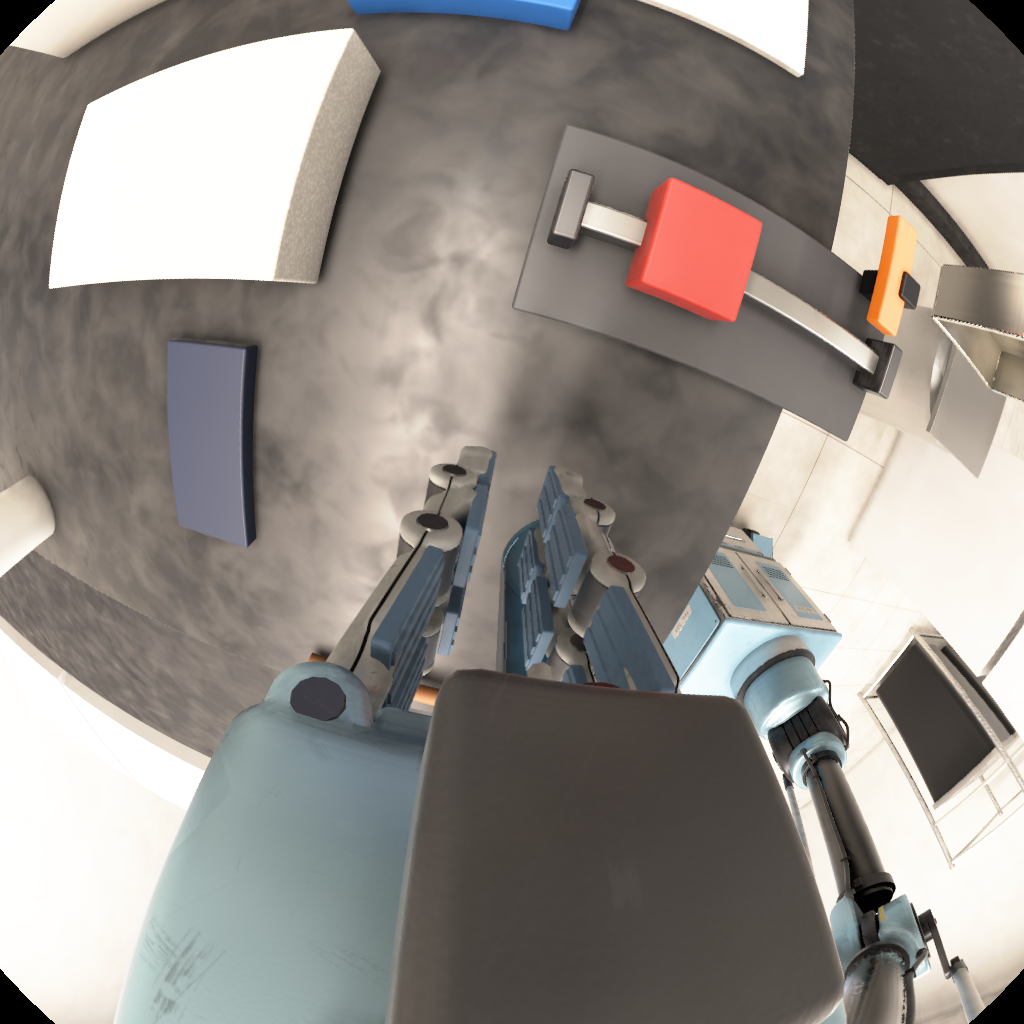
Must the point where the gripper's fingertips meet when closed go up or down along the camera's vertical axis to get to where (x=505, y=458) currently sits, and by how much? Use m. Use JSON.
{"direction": "up", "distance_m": 0.040}

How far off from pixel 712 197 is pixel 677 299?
5.4 cm

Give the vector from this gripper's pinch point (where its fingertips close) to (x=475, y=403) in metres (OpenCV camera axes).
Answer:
(-0.019, -0.069, 0.074)

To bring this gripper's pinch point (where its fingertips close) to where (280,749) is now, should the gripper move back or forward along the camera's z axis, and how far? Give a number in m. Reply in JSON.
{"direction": "back", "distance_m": 0.112}

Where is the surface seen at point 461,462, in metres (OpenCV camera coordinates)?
(-0.017, -0.017, 0.138)

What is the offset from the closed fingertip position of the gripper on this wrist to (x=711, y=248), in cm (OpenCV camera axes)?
(9.0, -12.5, -0.7)

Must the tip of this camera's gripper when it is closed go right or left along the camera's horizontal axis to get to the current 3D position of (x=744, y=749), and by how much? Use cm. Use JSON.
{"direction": "right", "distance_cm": 2.3}

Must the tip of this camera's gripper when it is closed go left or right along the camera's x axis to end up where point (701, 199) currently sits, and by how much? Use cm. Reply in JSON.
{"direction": "right", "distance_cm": 8.5}

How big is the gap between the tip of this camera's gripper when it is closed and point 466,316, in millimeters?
125

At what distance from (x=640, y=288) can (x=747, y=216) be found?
2.59 inches

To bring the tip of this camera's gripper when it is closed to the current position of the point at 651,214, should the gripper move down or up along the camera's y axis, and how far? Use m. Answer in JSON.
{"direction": "up", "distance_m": 0.145}

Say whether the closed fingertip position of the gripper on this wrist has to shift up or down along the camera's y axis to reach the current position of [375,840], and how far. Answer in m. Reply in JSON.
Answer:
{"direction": "down", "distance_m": 0.025}

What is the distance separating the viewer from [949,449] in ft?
1.84

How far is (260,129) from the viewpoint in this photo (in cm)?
10.7

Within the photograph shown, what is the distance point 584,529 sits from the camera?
0.381 feet

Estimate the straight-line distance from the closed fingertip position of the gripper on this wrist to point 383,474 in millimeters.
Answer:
124

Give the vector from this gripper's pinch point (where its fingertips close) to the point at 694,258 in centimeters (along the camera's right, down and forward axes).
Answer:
(8.1, -11.9, -0.5)

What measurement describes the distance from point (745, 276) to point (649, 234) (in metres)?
0.05

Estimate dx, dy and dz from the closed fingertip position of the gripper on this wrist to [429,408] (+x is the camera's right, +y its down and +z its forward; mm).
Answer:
(-45, -67, 75)

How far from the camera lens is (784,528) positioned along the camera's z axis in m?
1.29
